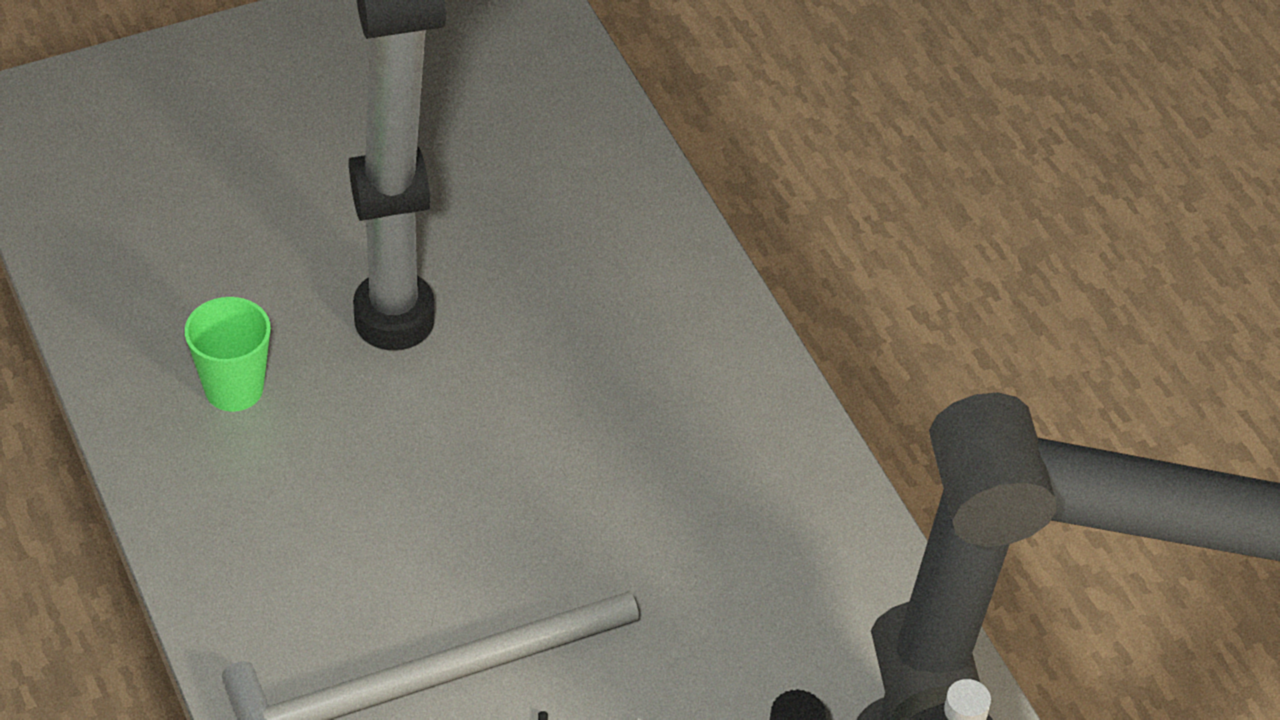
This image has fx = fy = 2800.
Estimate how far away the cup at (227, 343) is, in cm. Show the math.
Real size ≈ 9.9 cm
Opposite edges: (227, 297), (227, 410)
Apparent size = 410 - 297 = 113 px
Distance = focal length × real size / apparent size = 2800 × 9.9 / 113 = 245.3 cm
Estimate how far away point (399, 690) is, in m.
2.256
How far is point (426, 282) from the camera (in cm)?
251.6
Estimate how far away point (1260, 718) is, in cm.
308.1
